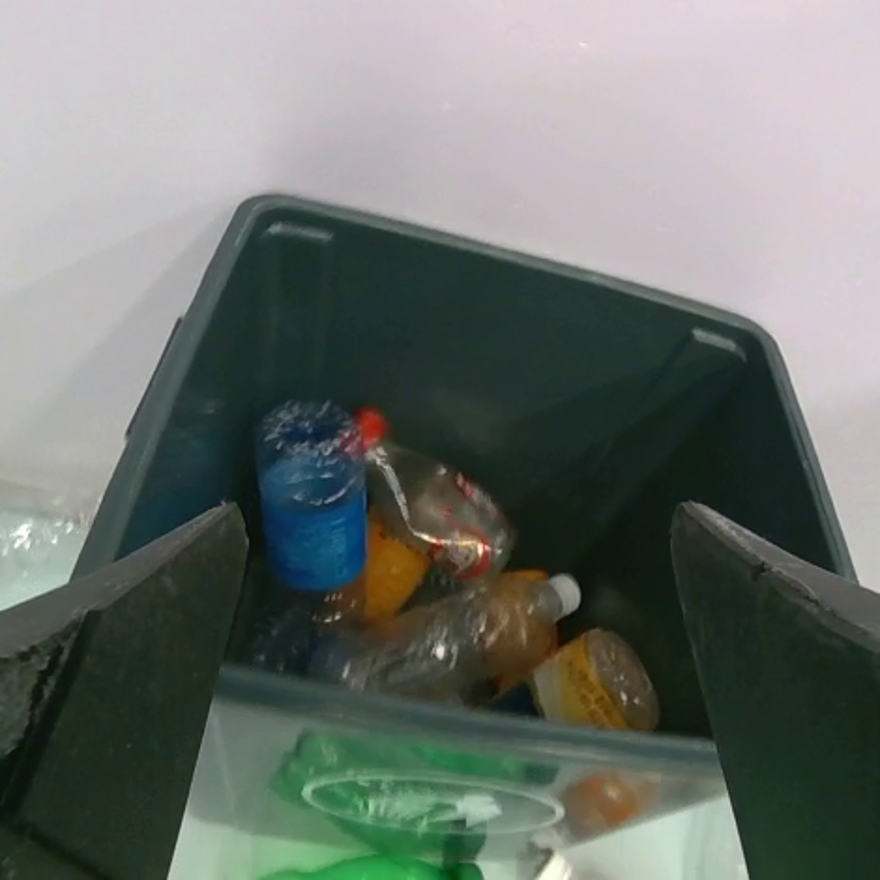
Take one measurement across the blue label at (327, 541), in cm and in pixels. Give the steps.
True size ≈ 6.0 cm
Edges: (266, 546), (365, 538)
Apparent size = √((365 − 266)² + (546 − 538)²) = 99 px
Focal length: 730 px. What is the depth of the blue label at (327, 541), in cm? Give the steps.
Distance from the camera = focal length × true size / apparent size = 730 × 6.0 / 99 = 44.2 cm
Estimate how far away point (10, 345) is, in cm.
49.8
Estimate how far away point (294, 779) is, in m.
0.347
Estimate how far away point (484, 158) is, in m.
0.381
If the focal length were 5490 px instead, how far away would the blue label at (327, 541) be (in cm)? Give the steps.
Distance from the camera = focal length × true size / apparent size = 5490 × 6.0 / 99 = 332.7 cm
